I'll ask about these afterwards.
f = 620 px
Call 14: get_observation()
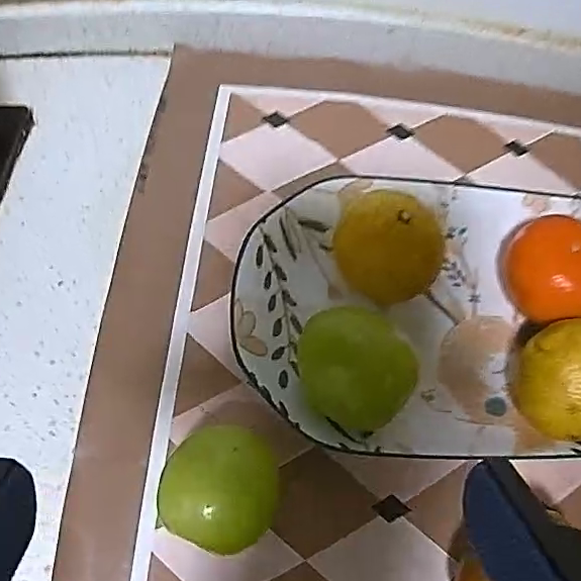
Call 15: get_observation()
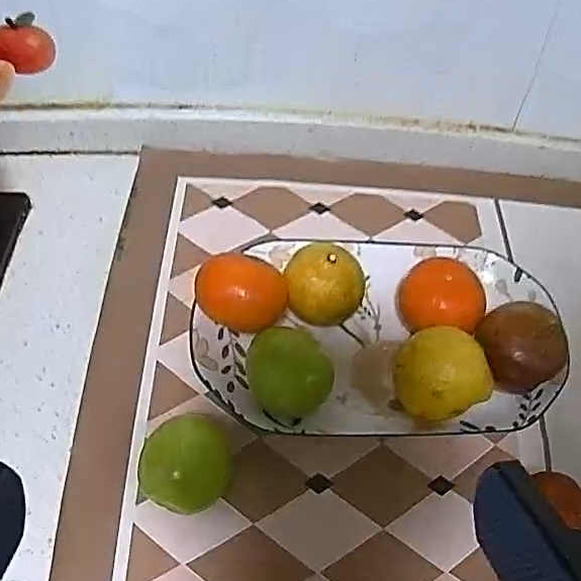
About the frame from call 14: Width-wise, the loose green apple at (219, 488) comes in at 2.1 in.
